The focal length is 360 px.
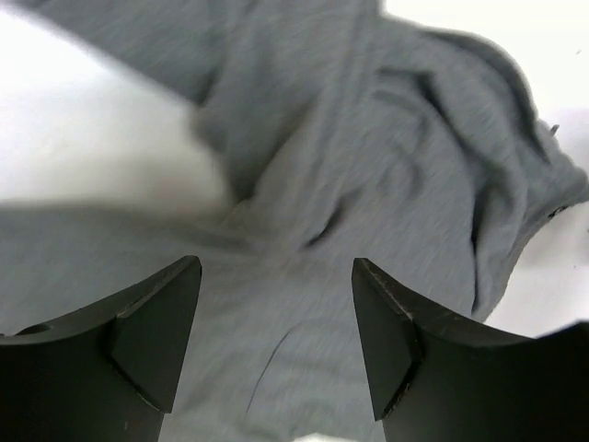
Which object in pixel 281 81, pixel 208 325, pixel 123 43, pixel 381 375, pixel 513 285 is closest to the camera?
pixel 381 375

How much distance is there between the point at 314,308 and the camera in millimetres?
307

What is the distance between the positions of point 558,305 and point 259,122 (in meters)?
0.450

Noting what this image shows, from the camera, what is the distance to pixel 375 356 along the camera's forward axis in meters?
0.113

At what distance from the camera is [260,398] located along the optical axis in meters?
0.327

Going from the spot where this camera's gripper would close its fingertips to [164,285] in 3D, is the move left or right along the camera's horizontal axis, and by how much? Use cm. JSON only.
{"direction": "left", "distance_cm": 3.3}

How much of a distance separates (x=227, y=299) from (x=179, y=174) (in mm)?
101

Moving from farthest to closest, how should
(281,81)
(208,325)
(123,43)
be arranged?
(208,325) > (281,81) > (123,43)

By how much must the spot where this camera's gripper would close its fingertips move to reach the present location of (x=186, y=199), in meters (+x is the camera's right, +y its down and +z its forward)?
(-0.060, -0.033, 0.084)

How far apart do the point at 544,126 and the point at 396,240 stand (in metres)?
0.163

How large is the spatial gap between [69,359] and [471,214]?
0.322 m

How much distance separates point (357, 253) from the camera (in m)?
0.301

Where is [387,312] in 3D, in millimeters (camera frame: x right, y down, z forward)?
(26, 23, 98)

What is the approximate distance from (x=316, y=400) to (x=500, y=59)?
328 mm

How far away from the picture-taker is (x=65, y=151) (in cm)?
20.1

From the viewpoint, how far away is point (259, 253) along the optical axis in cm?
26.8

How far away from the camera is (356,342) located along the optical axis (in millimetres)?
340

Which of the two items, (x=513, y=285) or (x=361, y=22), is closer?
(x=361, y=22)

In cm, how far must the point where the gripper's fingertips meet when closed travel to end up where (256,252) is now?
11.8

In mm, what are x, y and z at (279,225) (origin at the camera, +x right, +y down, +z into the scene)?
(-7, 0, 264)

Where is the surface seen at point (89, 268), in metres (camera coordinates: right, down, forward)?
(-0.126, 0.027, 0.230)

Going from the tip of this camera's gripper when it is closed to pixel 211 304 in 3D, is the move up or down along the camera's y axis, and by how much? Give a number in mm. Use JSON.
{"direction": "down", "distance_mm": 41}

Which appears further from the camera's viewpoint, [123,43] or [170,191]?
[170,191]

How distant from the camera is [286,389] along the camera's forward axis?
1.091 ft

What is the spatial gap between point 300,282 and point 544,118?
25.2 centimetres

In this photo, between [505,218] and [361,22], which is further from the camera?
[505,218]

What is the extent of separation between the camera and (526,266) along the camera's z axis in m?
0.398
